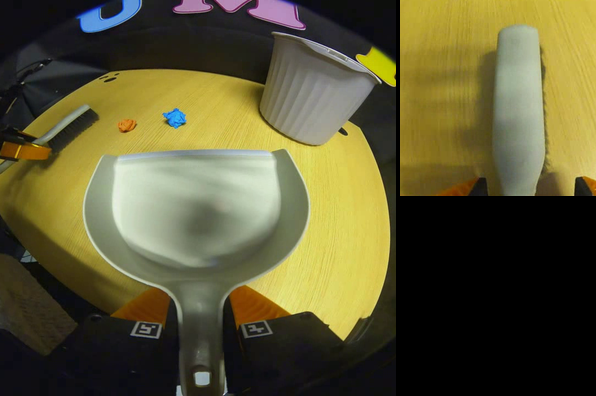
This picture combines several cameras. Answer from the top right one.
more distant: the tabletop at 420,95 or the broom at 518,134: the tabletop
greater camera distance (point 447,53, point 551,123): point 447,53
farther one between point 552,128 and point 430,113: point 430,113
